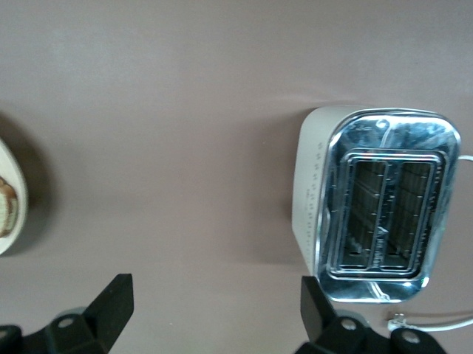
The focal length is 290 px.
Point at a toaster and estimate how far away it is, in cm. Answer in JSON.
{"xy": [375, 172], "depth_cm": 34.9}
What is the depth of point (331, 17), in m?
0.441
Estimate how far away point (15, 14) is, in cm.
44.0
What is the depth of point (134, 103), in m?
0.475
